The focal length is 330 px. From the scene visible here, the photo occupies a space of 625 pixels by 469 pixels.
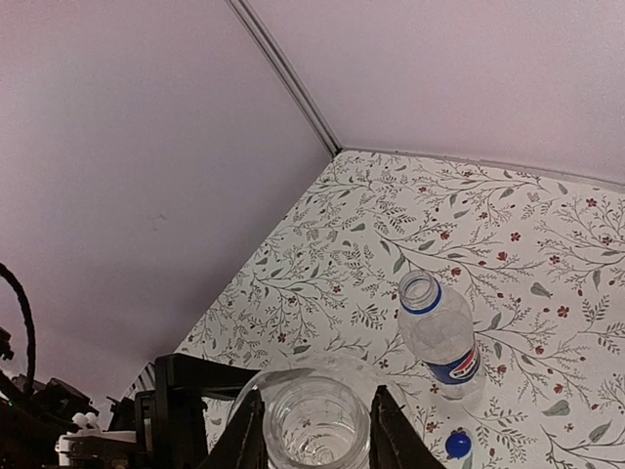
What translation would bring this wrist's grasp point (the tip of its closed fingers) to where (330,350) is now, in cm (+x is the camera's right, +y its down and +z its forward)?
(2.4, 12.7, 39.4)

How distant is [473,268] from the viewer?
1.475ft

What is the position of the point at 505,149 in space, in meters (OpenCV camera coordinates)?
(0.349, -0.152, 0.526)

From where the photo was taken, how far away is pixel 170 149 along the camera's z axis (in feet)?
2.075

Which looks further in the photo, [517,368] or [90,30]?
[90,30]

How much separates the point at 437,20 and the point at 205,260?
0.670 m

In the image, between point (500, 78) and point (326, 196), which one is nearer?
point (500, 78)

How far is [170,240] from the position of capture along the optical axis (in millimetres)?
677

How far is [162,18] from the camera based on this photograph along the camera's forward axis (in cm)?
53.9

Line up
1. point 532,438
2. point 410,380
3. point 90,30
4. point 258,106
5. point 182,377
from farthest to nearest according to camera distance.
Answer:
1. point 258,106
2. point 90,30
3. point 410,380
4. point 532,438
5. point 182,377

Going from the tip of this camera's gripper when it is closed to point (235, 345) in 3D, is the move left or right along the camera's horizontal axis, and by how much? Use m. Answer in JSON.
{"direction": "left", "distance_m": 0.149}

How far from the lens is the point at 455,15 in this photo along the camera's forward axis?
1.270ft

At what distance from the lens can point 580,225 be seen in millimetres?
384

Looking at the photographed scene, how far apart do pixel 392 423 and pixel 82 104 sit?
68.6 cm

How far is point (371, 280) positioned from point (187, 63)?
0.568m

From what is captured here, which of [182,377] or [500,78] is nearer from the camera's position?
[182,377]

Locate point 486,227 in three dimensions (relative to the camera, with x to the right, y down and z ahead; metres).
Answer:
(0.274, -0.009, 0.480)

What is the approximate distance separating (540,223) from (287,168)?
23.45 inches

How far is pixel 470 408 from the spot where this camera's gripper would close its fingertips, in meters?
0.339

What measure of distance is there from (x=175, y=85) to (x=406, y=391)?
2.250ft

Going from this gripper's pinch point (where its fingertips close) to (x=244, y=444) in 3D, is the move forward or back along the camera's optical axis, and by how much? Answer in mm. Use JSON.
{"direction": "back", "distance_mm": 29}

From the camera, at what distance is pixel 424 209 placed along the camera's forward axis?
0.575 m

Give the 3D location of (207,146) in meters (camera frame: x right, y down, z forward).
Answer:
(-0.231, -0.188, 0.684)

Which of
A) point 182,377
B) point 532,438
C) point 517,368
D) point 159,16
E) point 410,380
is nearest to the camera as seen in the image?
point 182,377

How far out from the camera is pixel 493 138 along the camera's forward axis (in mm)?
528

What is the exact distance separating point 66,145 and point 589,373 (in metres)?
0.878

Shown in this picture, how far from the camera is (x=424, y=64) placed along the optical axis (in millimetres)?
504
